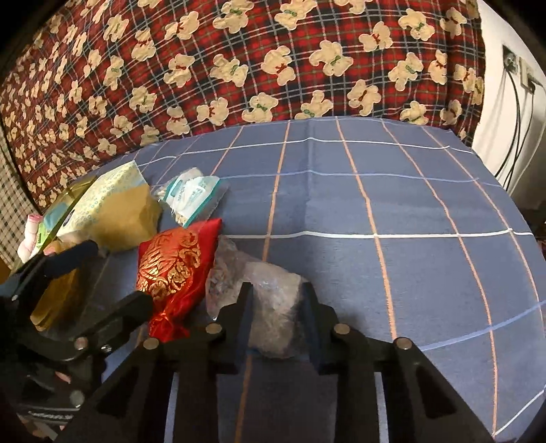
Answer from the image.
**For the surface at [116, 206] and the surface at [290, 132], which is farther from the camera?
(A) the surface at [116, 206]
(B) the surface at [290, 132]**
B

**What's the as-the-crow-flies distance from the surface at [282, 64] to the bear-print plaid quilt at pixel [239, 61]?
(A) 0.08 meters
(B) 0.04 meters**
A

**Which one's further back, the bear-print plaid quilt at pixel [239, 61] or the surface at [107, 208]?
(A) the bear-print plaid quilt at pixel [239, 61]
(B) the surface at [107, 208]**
A

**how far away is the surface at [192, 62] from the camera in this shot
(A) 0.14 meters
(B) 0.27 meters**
B

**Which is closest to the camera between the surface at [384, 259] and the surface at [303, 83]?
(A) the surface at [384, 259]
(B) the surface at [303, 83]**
A

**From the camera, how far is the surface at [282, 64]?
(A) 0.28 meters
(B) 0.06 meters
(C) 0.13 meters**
A

